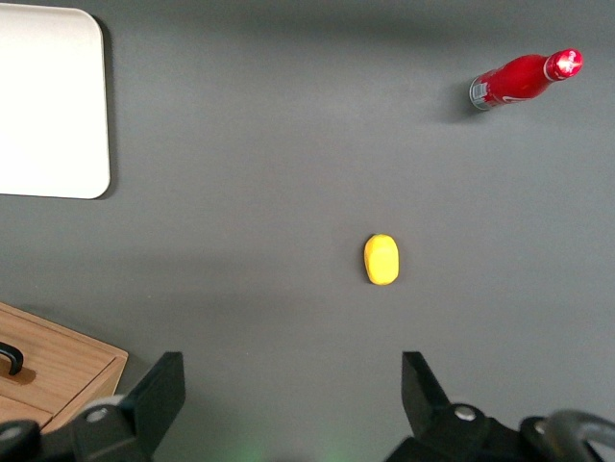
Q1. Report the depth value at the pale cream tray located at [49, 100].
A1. Estimated at 0.538 metres.

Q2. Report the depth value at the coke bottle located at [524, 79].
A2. Estimated at 0.423 metres.

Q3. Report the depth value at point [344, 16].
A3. Estimated at 0.522 metres.

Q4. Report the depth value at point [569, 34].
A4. Estimated at 0.531 metres.

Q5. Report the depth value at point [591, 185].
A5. Estimated at 0.575 metres.

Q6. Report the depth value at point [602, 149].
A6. Estimated at 0.564 metres.

